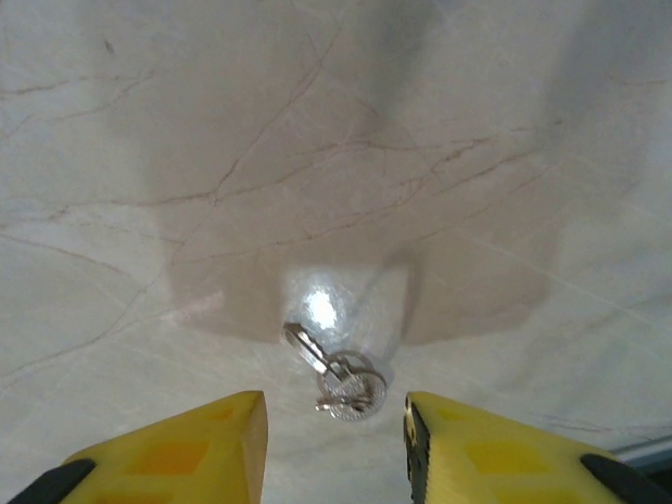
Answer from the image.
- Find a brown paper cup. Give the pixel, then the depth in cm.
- I don't see any brown paper cup in this image.
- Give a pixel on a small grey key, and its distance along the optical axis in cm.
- (336, 370), 11.0 centimeters
